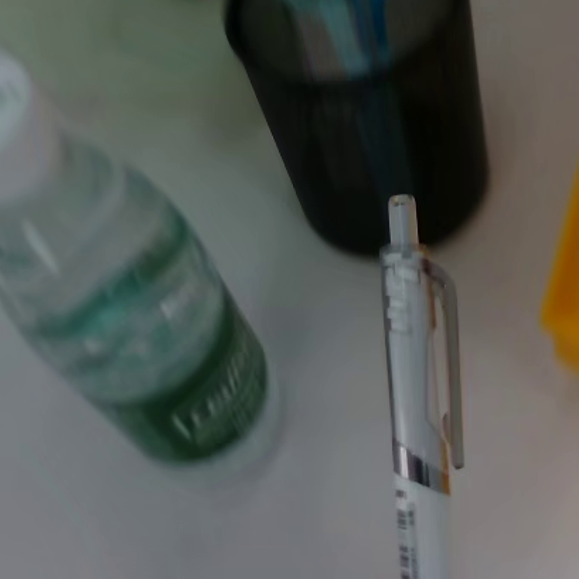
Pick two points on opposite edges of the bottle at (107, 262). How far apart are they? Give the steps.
Physical size ≈ 5.7 cm
Opposite edges: (17, 326), (178, 213)
Size in the image = √((178 − 17)² + (326 − 213)²) = 197 px
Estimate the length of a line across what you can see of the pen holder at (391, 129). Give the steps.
Physical size ≈ 7.5 cm
Opposite edges: (269, 124), (475, 60)
Size in the image = √((475 − 269)² + (124 − 60)²) = 216 px
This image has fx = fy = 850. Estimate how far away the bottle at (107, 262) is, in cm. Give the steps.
Depth = focal length × physical size ÷ size in the image = 850 × 5.7 ÷ 197 = 24.6 cm
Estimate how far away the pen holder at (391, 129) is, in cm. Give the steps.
Depth = focal length × physical size ÷ size in the image = 850 × 7.5 ÷ 216 = 29.5 cm
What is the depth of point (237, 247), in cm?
38.8
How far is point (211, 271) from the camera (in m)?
0.270
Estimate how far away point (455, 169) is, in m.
0.326
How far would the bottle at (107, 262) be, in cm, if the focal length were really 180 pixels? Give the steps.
Depth = focal length × physical size ÷ size in the image = 180 × 5.7 ÷ 197 = 5.2 cm
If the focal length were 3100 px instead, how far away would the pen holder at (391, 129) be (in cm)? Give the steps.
Depth = focal length × physical size ÷ size in the image = 3100 × 7.5 ÷ 216 = 107.6 cm
